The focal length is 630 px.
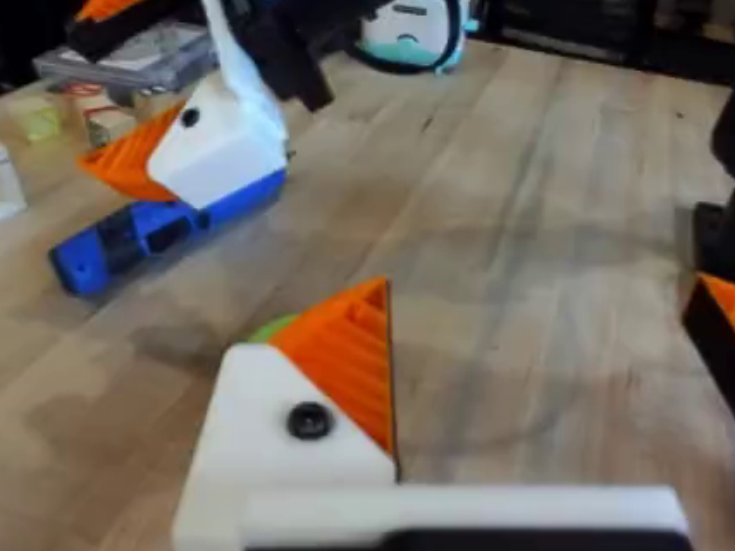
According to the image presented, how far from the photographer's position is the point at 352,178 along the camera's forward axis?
58.0cm

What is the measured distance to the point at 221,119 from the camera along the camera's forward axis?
273 millimetres

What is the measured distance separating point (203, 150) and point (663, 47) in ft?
5.906

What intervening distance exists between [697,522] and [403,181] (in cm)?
36.8

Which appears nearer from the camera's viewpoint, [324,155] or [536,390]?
[536,390]

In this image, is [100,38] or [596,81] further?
[596,81]

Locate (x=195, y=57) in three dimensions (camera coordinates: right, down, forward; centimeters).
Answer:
(-19.7, -25.0, 72.7)

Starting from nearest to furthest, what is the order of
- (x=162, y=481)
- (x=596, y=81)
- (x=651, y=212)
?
(x=162, y=481) < (x=651, y=212) < (x=596, y=81)

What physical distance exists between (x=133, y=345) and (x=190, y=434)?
8.2 cm

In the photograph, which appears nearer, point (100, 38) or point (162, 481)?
point (162, 481)

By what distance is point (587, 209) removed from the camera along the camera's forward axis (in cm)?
56.0

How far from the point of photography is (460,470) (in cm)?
33.2

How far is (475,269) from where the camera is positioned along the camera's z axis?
47.7 cm

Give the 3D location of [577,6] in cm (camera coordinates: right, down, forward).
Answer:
(59.3, -76.0, 173.7)

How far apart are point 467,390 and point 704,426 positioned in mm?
141

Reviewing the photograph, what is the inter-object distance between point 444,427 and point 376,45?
60.1 cm

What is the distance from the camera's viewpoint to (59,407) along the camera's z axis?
354mm

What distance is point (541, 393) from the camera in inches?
14.89

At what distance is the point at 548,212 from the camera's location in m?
0.550

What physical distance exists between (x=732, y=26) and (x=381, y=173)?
1.697 m

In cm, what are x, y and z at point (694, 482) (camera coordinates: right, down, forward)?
(17.6, 11.2, 33.1)

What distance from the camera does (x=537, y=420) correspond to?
1.183ft

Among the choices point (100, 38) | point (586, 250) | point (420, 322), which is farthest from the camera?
point (586, 250)
